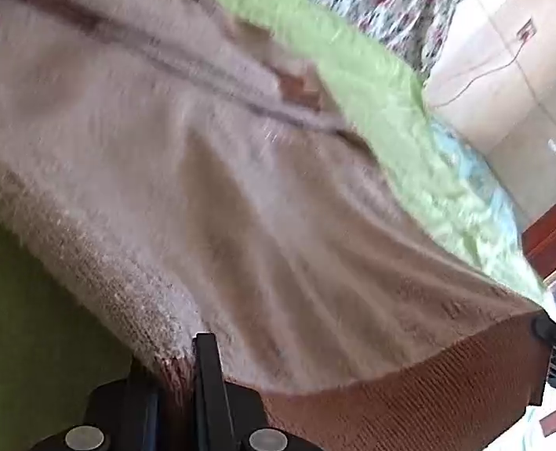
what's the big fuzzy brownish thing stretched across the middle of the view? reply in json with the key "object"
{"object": "knit garment"}
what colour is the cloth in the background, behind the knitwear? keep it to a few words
light green
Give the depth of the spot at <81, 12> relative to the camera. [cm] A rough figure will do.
Roughly 34 centimetres from the viewpoint.
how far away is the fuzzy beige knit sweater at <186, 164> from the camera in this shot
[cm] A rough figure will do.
31 centimetres, roughly.
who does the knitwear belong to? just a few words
can't tell from the photo
